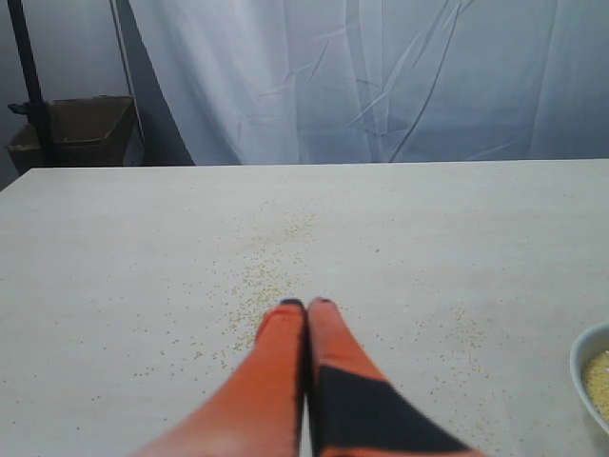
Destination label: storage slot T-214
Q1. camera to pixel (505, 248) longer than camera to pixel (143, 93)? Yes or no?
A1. no

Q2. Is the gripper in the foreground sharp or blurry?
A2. The gripper in the foreground is blurry.

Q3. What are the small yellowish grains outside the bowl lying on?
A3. the white table

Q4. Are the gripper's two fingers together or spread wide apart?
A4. together

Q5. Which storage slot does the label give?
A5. T-214

